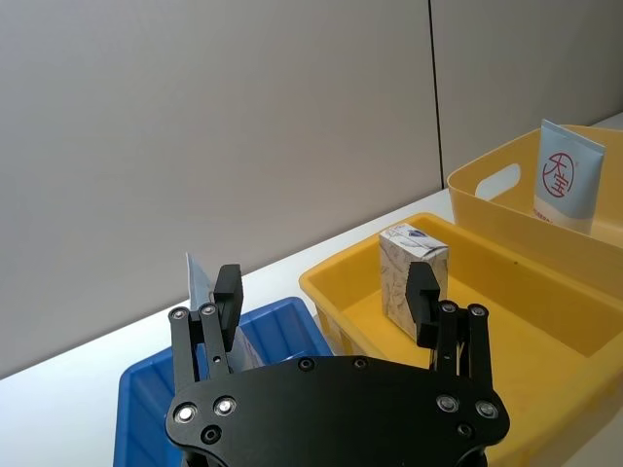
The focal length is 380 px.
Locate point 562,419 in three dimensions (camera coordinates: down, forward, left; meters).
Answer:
(0.102, 0.209, -0.139)

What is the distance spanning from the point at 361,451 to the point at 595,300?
0.26 metres

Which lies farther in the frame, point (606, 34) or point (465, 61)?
point (606, 34)

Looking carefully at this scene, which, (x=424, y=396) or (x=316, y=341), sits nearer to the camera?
(x=424, y=396)

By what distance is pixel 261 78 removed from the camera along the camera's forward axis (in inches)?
16.56

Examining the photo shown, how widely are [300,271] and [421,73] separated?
30.4cm

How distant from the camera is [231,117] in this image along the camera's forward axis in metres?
0.43

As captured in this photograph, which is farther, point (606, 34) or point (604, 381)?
point (606, 34)

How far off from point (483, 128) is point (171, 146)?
0.45 m

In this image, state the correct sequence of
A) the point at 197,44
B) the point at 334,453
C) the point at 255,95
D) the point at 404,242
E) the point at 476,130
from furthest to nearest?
the point at 476,130 → the point at 255,95 → the point at 197,44 → the point at 404,242 → the point at 334,453

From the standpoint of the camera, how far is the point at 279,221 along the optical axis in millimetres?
517

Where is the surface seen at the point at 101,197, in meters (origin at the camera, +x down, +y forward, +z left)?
(-0.040, 0.415, 0.228)

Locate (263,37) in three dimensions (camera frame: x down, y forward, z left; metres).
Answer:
(-0.208, 0.402, 0.050)

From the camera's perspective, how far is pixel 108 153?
0.40 meters

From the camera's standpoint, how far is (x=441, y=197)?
0.59 metres

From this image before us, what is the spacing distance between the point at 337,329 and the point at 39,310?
36.0 centimetres

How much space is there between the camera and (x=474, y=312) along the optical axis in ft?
0.48

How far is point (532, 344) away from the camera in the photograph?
32.2cm

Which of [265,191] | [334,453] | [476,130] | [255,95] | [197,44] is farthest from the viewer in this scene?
[476,130]

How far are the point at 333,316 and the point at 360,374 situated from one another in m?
0.20

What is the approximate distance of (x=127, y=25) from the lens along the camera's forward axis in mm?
352

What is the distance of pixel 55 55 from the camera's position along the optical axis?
1.124 ft

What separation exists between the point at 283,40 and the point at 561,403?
15.82 inches
